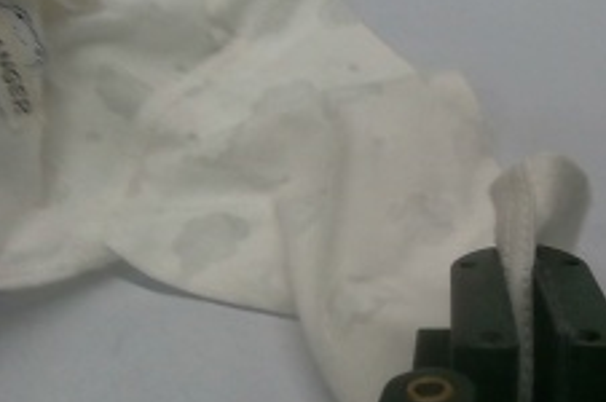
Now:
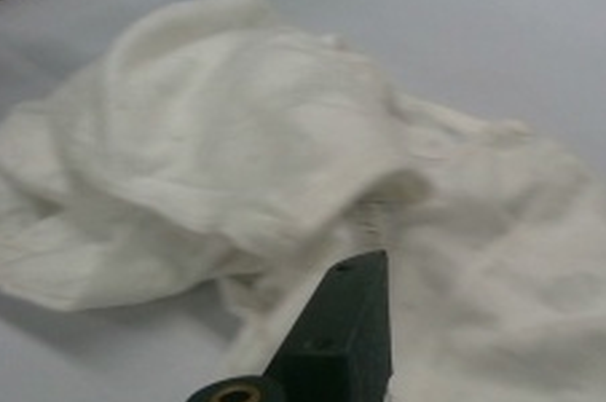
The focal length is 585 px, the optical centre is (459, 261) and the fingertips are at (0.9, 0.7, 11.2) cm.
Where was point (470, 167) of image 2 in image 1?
out of view
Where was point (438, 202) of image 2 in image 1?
[111, 14]
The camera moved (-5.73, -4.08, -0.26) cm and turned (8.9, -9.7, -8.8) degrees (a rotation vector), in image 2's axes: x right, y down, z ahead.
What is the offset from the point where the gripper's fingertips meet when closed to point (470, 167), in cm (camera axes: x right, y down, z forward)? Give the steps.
In image 1: out of view, so can't triangulate
Depth ≈ 24.2 cm
Right of the camera = (x − centre x) × depth / focal length = (470 − 459) × 24.2 / 585 = 0.5 cm
Down from the camera = (y − centre y) × depth / focal length = (167 − 261) × 24.2 / 585 = -3.9 cm
Offset = (right, down, depth) − fingertips = (0.5, -3.9, 24.2) − (0.9, 0.7, 11.2) = (-0.4, -4.6, 13.0) cm
Would closing now pinch that exact spot? no
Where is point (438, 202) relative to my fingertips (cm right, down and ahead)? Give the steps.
In image 1: (111, 14)
Lens distortion: small
With the camera's turn undone = (111, 14) rotated by (-8.9, 9.7, 8.8) degrees = (277, 92)
Disparity in x = 277 − 438 = -161 px
Pixels from centre = 277 − 459 = -182 px
Depth = (focal length × move right − pixels from centre × move ahead) / disparity = (585 × (-5.73) − (-182) × (-0.26)) / (-161) = (-3352.05 − 47.32) / (-161) = -3399.37 / (-161) = 21.1 cm
Right of the camera = (x − centre x) × depth / focal length = (438 − 459) × 21.1 / 585 = -0.8 cm
Down from the camera = (y − centre y) × depth / focal length = (202 − 261) × 21.1 / 585 = -2.1 cm
Offset = (right, down, depth) − fingertips = (-0.8, -2.1, 21.1) − (0.9, 0.7, 11.2) = (-1.7, -2.8, 9.9) cm
Would closing now pinch that exact spot? no
